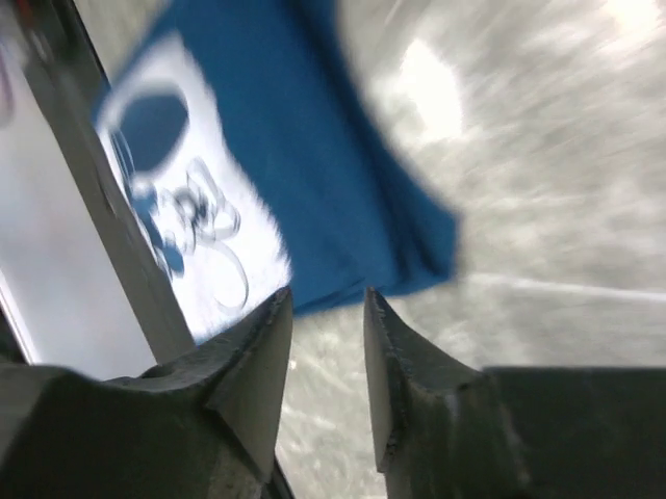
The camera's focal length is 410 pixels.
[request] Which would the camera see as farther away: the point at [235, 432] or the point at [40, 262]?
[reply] The farther one is the point at [40, 262].
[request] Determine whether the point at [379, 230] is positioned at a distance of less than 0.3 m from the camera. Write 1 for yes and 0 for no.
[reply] 1
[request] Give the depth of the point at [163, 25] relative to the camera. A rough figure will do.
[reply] Approximately 0.25 m.
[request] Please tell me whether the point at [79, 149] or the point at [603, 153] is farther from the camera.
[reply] The farther one is the point at [79, 149].
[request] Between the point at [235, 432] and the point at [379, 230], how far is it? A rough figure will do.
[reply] Close to 0.15 m.
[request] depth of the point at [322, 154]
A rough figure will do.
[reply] I'd say 0.22 m.
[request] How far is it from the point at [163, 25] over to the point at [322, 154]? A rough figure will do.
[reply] About 0.14 m apart.
